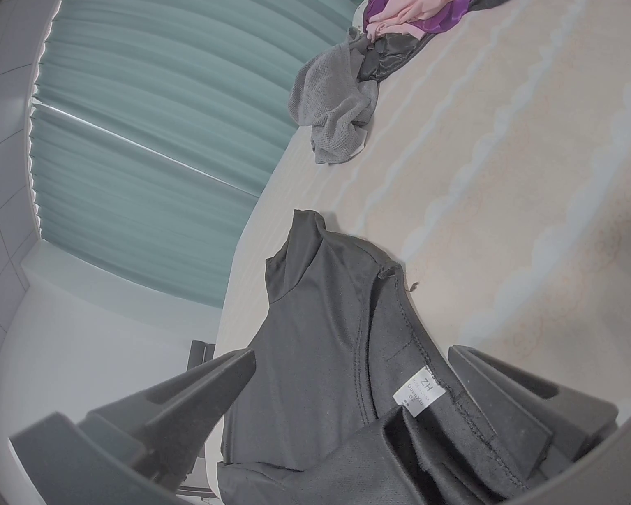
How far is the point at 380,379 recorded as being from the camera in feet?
0.42

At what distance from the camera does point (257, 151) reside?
4.777 feet

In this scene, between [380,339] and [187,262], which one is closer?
[380,339]

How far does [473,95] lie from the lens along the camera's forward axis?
0.403 feet

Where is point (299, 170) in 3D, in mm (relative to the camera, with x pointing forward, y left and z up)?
(579, 50, 229)

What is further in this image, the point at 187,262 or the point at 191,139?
the point at 187,262

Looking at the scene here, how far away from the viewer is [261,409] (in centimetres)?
27.9

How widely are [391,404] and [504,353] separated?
7.6cm

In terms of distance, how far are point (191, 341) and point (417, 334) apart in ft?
8.88

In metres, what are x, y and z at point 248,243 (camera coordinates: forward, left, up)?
(0.975, 0.308, 0.039)

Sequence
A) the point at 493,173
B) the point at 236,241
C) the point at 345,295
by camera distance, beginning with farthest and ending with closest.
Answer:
the point at 236,241, the point at 345,295, the point at 493,173

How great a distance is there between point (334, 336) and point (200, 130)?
66.72 inches

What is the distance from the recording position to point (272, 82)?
1.16m

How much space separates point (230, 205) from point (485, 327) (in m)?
1.90

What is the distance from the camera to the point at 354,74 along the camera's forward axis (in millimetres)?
300

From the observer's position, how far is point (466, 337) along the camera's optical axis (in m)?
0.09

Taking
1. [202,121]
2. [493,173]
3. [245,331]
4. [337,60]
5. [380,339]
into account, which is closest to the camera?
[493,173]

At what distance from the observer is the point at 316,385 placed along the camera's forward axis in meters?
0.19

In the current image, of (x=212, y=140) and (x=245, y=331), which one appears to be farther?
(x=212, y=140)

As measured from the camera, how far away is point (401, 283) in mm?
142

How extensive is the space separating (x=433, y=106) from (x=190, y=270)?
2.58m

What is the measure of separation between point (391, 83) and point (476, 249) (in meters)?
0.31

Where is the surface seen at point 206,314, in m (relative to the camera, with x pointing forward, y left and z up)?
(2.510, 1.378, -0.766)
